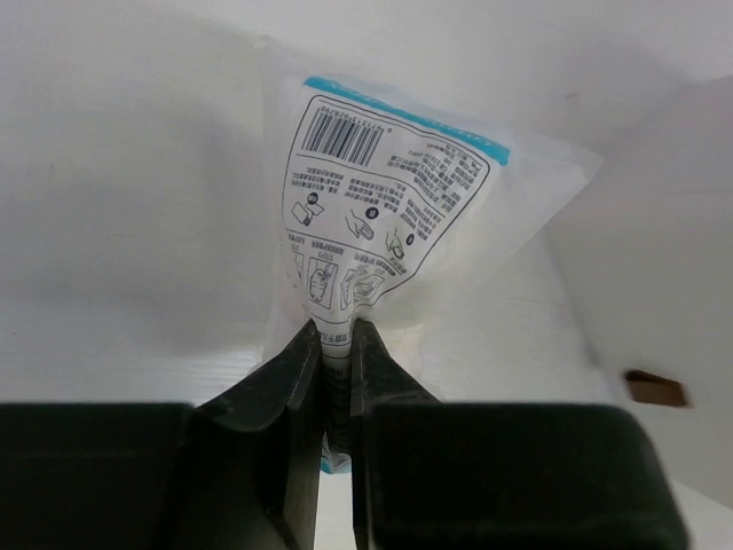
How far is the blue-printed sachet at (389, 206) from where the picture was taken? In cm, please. About 14.0 cm.
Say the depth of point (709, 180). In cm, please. 21.4 cm from the camera.
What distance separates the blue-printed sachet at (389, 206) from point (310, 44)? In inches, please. They're about 5.6 in apart.
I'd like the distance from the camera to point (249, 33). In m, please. It's about 0.221 m away.
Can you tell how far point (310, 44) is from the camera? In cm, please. It's about 23.4 cm away.
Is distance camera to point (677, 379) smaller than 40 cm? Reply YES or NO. YES
